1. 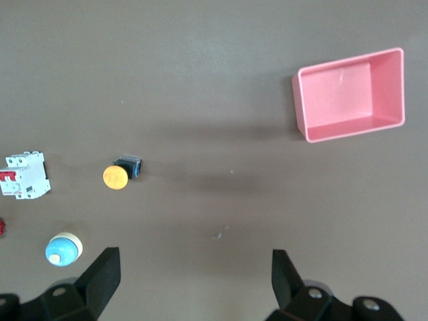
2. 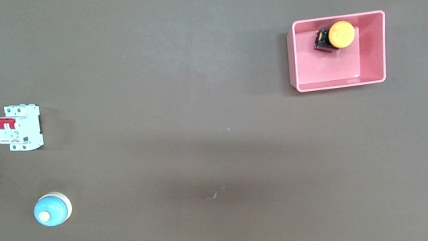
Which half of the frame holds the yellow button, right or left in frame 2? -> right
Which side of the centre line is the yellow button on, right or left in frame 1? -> left
